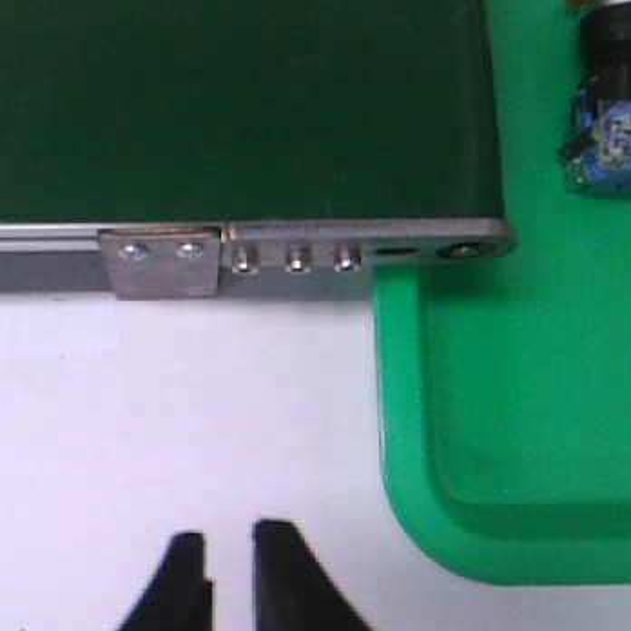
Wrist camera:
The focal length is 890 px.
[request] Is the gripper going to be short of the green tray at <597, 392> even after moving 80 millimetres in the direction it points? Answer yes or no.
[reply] Yes.
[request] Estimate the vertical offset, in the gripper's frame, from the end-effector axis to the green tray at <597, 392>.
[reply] 49 millimetres down.
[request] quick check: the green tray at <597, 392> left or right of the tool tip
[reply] Right.
